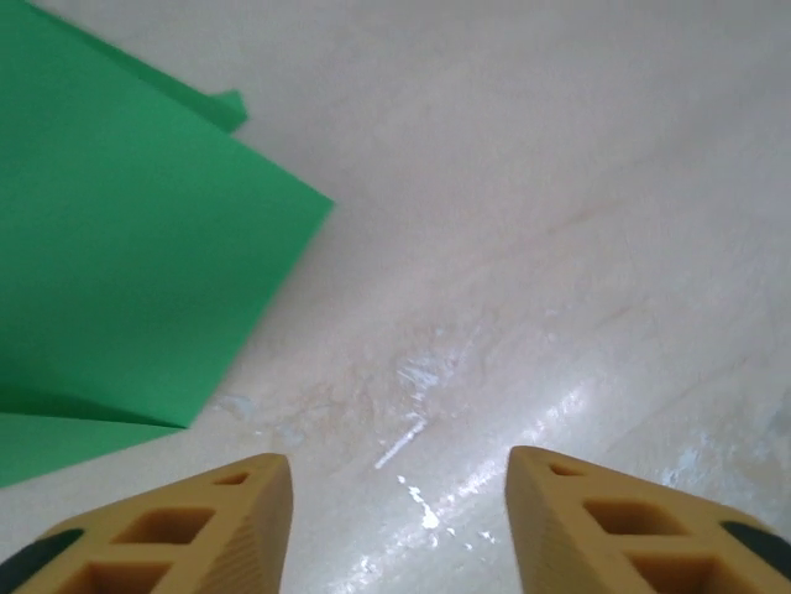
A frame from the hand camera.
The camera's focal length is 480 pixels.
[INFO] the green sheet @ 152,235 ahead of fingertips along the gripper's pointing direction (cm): 7
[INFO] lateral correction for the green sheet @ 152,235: left
